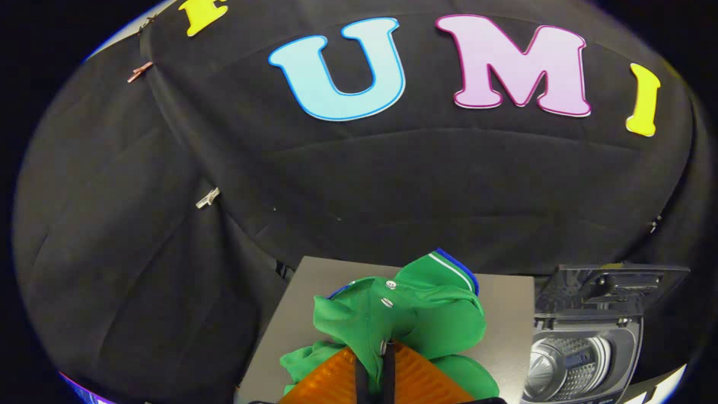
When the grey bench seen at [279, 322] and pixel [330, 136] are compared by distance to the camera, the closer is the grey bench seen at [279, 322].
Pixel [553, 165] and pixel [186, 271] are 124.1 cm apart.
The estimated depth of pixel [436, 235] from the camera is 84.9 cm.
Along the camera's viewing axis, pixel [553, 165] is 53.0 cm out.
